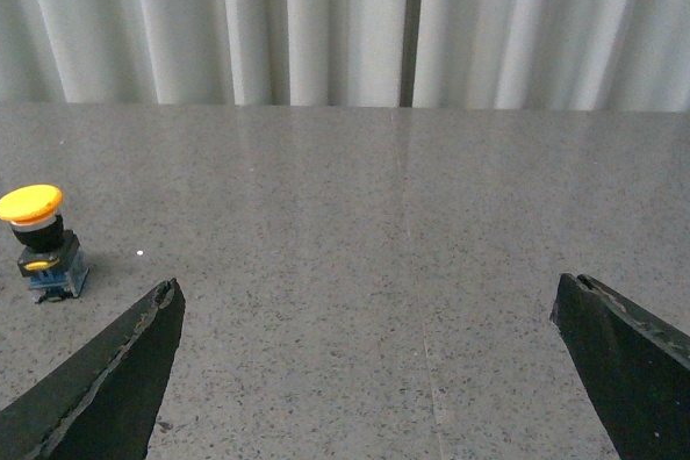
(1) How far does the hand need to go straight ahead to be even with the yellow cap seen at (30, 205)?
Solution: 6.8 inches forward.
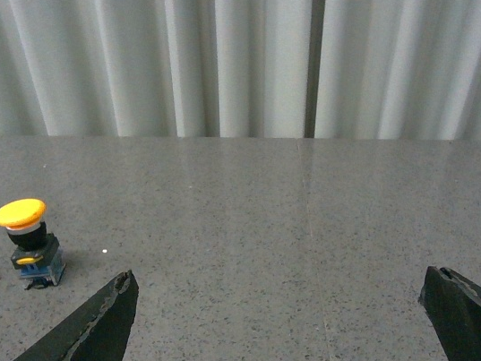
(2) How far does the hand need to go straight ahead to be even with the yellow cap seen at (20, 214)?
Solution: 6.8 inches forward.
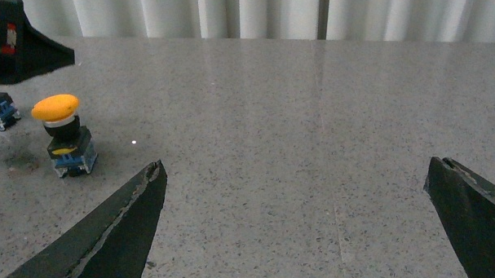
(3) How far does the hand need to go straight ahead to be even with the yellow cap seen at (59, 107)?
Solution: 6.8 inches forward.
